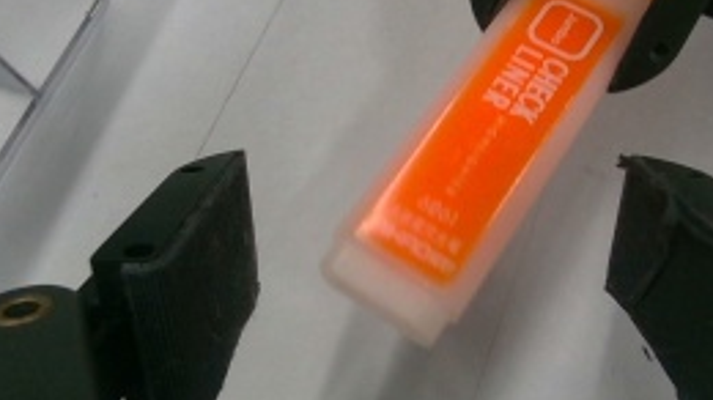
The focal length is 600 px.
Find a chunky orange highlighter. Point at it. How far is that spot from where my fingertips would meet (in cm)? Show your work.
Where the fingertips would meet: pixel (421, 226), depth ≈ 10.8 cm
Chunky orange highlighter: pixel (426, 236), depth ≈ 9.9 cm
Ahead = object depth - fingertip depth = 9.9 - 10.8 = -0.9 cm
Right of the fingertips ≈ 0.0 cm
Down from the fingertips ≈ 0.2 cm
Total distance = sqrt(ahead^2 + right^2 + down^2) = sqrt((-0.9)^2 + 0.0^2 + 0.2^2) = 0.9 cm
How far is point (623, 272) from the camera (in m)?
0.10
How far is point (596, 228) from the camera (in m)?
0.15
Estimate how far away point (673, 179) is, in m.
0.09
